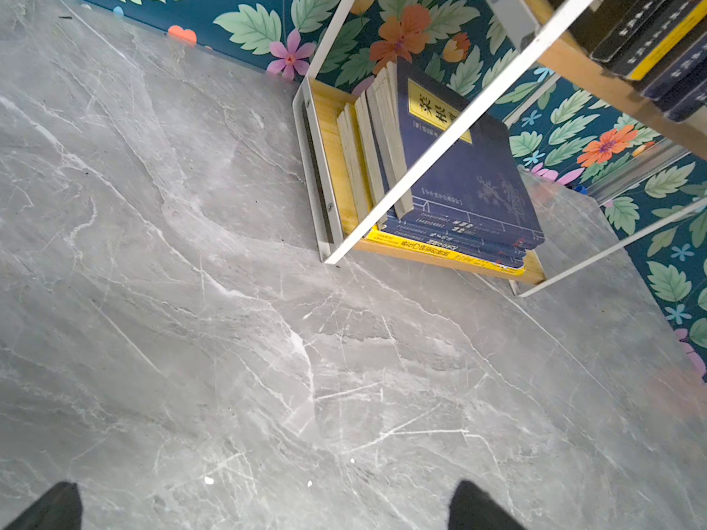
**Estimate how far from the lens pixel [452, 107] is. In centimeters, please. Just the number.**
39.9

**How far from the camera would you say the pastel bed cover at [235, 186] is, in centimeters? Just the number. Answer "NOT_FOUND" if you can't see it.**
NOT_FOUND

